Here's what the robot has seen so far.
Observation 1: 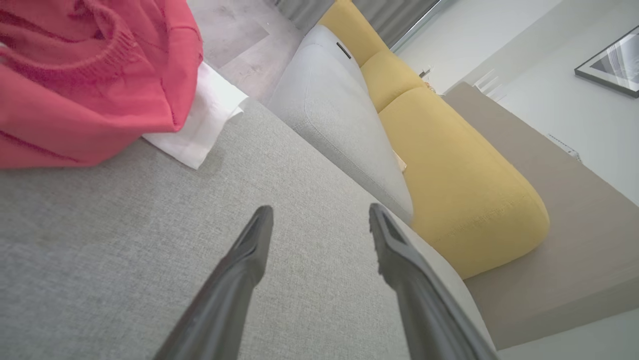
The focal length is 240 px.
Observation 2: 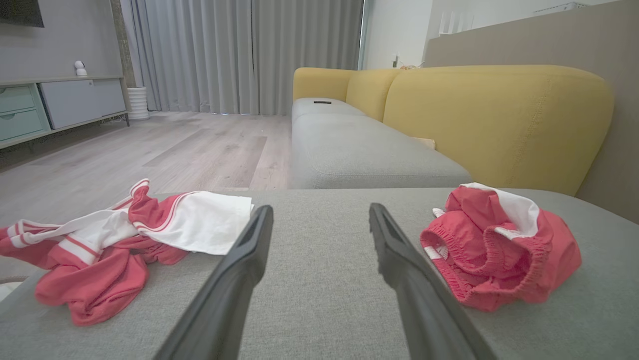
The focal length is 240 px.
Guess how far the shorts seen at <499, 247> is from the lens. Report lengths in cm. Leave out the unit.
24.2
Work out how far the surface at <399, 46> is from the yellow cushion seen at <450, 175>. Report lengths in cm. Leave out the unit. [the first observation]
293.6
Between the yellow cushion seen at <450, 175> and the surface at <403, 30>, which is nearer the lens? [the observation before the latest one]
yellow cushion seen at <450, 175>
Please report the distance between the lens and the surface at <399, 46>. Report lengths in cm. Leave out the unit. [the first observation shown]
314.0
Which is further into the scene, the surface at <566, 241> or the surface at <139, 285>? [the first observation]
surface at <566, 241>
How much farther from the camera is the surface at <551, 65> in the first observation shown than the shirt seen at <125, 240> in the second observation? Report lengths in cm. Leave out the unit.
125.5
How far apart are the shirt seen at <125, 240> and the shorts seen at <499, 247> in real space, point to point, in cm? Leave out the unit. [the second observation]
40.2
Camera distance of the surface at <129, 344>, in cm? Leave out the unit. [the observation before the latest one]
12.5
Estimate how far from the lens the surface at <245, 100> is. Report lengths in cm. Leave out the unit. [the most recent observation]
364.4
